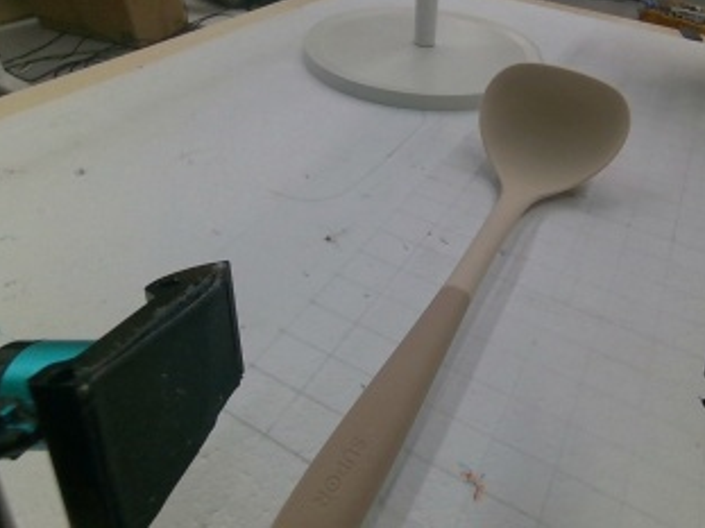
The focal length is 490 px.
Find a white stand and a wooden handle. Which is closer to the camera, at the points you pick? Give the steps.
White stand: at (379, 57), depth ≈ 41.1 cm
Wooden handle: at (338, 488), depth ≈ 15.2 cm
Comparison: 15.2 < 41.1
Answer: wooden handle
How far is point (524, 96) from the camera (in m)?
0.300
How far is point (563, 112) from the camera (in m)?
0.297
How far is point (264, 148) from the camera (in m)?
0.313
